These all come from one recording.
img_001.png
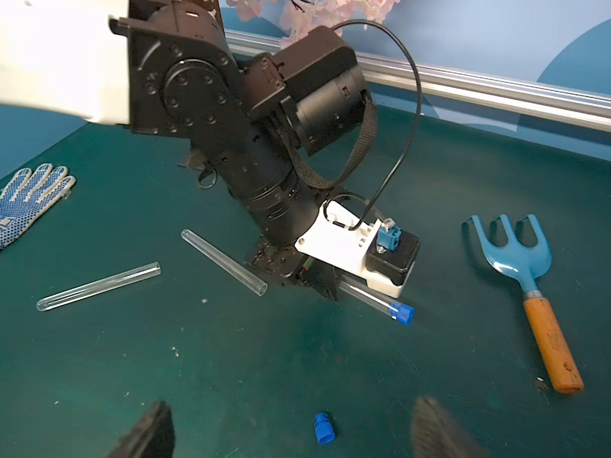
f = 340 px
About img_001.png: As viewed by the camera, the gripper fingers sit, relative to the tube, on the right.
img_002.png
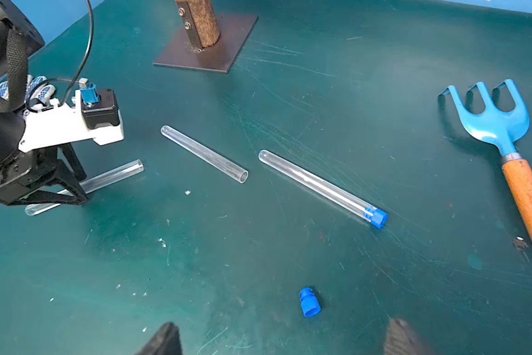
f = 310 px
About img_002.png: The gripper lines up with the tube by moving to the right.
